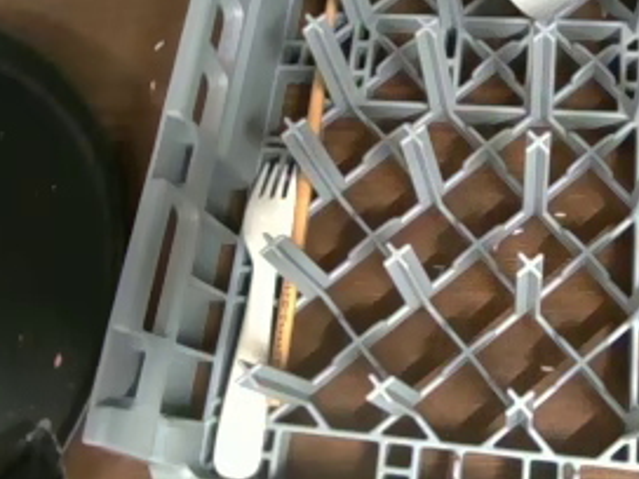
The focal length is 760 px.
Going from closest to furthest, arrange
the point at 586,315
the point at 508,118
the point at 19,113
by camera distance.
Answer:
the point at 586,315, the point at 508,118, the point at 19,113

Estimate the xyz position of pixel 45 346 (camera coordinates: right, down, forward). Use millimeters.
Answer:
(-145, 57, 440)

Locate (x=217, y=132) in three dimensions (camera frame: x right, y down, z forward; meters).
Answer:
(-0.049, -0.053, 0.384)

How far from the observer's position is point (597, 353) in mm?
362

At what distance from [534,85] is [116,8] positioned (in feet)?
0.932

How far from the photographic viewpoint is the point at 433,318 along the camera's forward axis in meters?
0.390

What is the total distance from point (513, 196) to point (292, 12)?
6.68 inches

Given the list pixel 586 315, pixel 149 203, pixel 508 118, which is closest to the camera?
pixel 149 203

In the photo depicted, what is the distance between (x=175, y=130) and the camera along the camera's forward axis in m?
0.351

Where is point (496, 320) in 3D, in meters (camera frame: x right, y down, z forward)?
(0.090, 0.041, 0.382)

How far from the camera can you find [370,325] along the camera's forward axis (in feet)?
1.311

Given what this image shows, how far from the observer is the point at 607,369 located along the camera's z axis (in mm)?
358

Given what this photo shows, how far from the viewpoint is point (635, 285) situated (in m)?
0.354

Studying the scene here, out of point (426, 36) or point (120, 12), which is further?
point (120, 12)

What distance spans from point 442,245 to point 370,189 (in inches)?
2.06

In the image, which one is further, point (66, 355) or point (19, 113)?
point (19, 113)

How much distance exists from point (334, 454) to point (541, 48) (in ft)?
0.714

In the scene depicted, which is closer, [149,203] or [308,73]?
[149,203]

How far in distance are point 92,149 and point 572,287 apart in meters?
0.285

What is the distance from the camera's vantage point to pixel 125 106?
47.8 centimetres

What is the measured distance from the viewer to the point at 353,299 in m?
0.405

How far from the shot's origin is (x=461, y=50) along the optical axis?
416 mm

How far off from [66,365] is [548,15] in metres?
0.309
